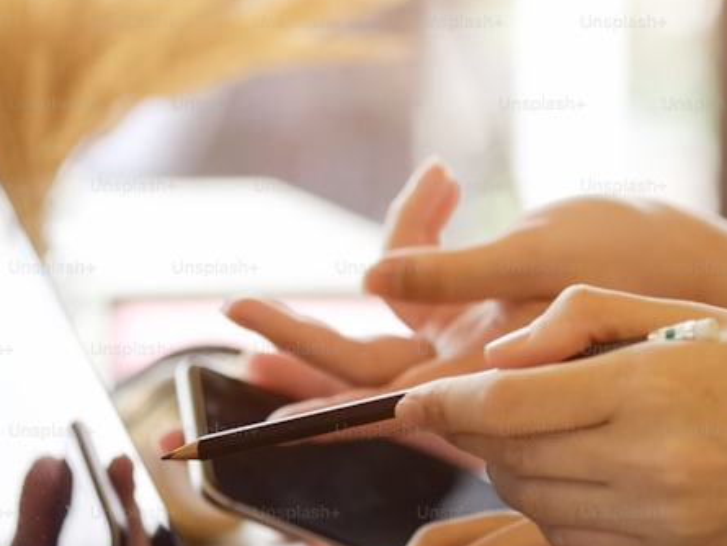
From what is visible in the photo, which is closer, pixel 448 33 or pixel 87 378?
pixel 87 378

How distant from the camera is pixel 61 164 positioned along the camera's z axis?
1343mm

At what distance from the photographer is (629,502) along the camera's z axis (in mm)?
677

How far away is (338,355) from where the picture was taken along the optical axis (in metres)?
0.99

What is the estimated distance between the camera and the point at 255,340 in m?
1.14

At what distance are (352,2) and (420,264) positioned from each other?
589 millimetres

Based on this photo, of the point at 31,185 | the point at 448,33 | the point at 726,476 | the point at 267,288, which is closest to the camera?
the point at 726,476

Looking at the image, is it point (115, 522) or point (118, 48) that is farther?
point (118, 48)

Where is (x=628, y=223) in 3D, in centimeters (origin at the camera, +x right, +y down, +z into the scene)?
(17, -3, 101)

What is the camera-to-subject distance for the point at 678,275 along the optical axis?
1.02 metres

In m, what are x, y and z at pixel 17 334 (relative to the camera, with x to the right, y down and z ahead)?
(-0.18, 0.03, 0.85)

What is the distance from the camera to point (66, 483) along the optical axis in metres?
0.79

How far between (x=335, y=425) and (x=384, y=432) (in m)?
0.13

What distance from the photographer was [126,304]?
1976 millimetres

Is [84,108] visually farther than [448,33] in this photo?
No

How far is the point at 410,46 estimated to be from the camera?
3377mm

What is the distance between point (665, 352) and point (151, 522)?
33 centimetres

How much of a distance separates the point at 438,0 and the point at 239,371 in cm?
235

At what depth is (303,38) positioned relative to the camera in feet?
4.79

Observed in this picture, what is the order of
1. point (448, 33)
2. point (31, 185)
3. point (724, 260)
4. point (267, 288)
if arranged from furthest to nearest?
point (448, 33) > point (267, 288) > point (31, 185) > point (724, 260)

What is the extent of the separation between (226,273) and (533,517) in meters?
1.61

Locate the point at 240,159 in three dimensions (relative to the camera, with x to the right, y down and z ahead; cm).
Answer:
(-27, -25, 361)

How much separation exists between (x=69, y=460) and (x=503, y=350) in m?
0.24
